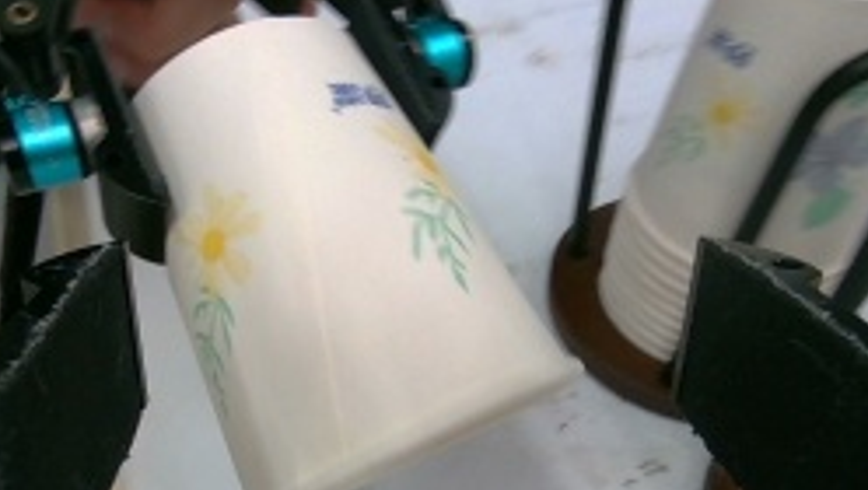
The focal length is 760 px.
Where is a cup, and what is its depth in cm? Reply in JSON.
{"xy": [372, 341], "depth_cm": 11.5}
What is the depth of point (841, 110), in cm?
18.1
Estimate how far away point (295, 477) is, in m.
0.113
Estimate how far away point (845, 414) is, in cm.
7.5
